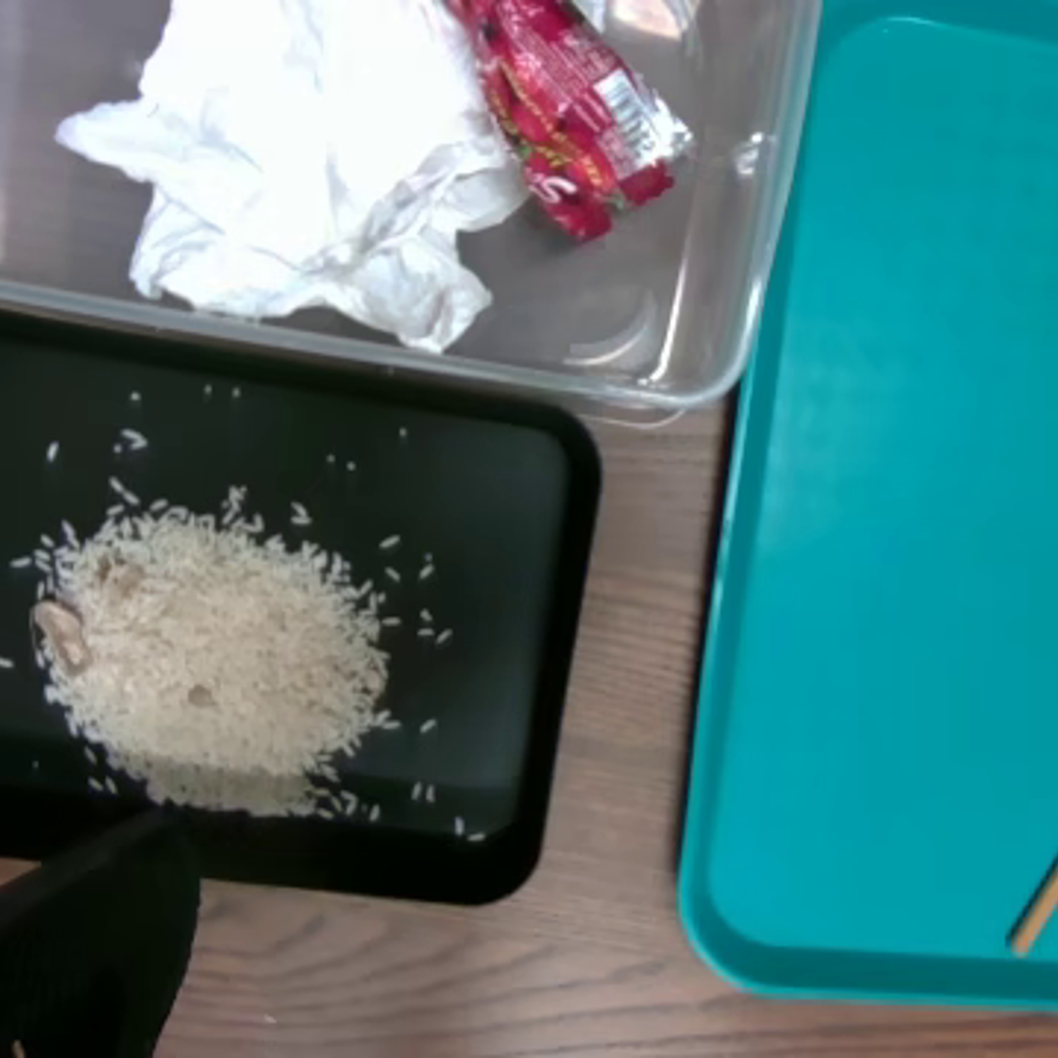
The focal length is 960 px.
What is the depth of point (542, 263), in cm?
36.4
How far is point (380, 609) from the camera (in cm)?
37.4
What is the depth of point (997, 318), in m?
0.392
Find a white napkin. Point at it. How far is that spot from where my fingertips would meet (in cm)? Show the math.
Where the fingertips would meet: pixel (647, 869), depth ≈ 9.5 cm
White napkin: pixel (310, 133), depth ≈ 33.0 cm
Ahead = object depth − fingertip depth = 33.0 − 9.5 = 23.5 cm
Right of the fingertips ≈ -12.0 cm
Down from the fingertips ≈ -17.2 cm
Distance = √(ahead² + right² + down²) = √(23.5² + (-12.0)² + (-17.2)²) = 31.5 cm
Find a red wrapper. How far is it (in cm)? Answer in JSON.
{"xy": [598, 133], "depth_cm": 34.1}
